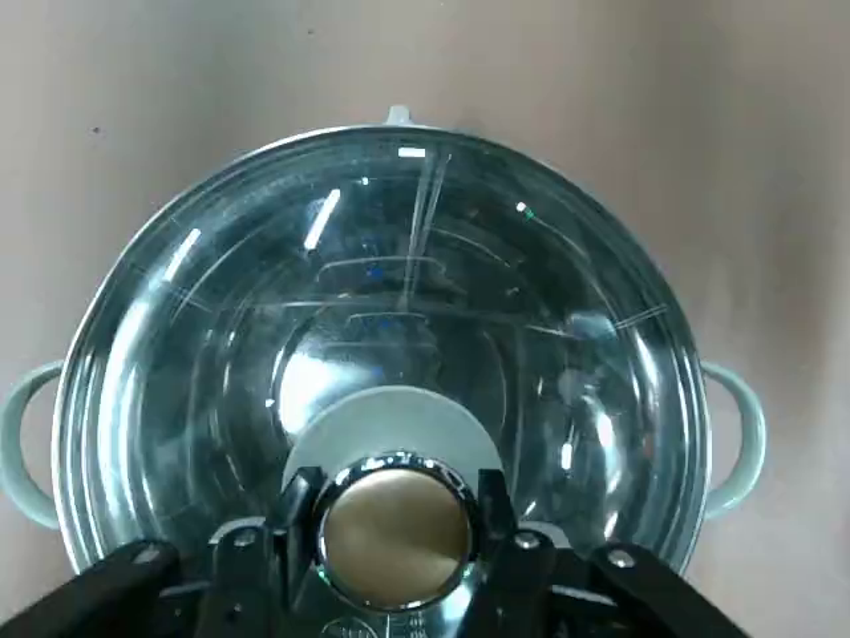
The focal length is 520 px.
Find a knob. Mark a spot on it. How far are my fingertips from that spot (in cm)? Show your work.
Where the fingertips would meet: at (400, 493), depth ~ 15.6 cm
Knob: at (396, 525), depth ~ 13.5 cm
Ahead = object depth - fingertip depth = 13.5 - 15.6 = -2.1 cm
Right of the fingertips ~ 0.0 cm
Down from the fingertips ~ 0.2 cm
Straight-line distance = sqrt(ahead**2 + right**2 + down**2) = sqrt((-2.1)**2 + 0.0**2 + 0.2**2) = 2.1 cm
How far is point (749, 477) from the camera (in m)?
0.21
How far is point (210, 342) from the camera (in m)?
0.22
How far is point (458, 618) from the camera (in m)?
0.18
